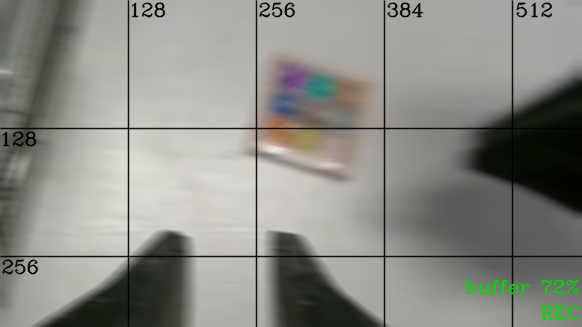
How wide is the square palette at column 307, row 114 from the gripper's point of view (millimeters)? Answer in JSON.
{"estimate_mm": 71}

